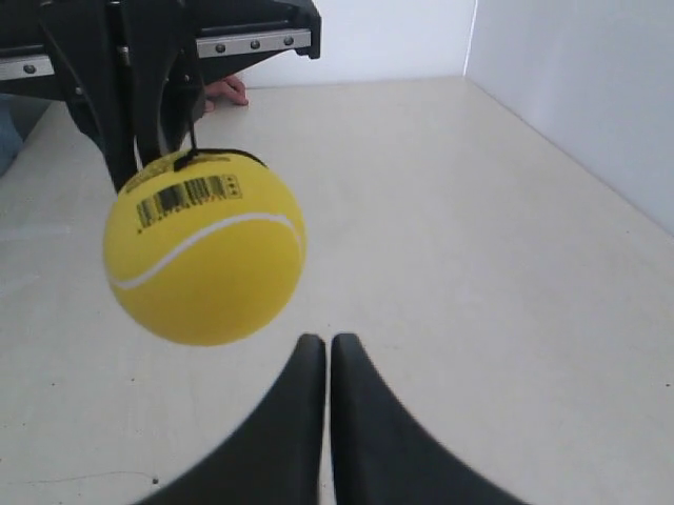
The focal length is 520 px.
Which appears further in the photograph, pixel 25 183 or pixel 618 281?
pixel 25 183

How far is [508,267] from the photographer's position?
0.469 m

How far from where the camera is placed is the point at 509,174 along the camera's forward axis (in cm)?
63.0

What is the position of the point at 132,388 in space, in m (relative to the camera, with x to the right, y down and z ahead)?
(-0.136, 0.104, 0.349)

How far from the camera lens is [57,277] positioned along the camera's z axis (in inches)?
17.71

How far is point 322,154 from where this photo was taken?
67.2 centimetres

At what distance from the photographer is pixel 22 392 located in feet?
1.134

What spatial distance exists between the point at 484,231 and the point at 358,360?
443 millimetres

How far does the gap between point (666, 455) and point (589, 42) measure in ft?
1.569

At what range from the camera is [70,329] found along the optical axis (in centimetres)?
39.7

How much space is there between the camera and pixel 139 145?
7.09 inches

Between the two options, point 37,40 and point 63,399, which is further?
point 63,399

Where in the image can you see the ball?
(206, 247)

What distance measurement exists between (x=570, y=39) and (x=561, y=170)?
165 mm

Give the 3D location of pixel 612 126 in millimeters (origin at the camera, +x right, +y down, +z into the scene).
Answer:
(313, -121, 593)

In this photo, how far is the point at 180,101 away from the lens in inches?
7.94

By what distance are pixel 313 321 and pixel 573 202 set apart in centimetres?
33.9

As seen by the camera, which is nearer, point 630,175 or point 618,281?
point 618,281
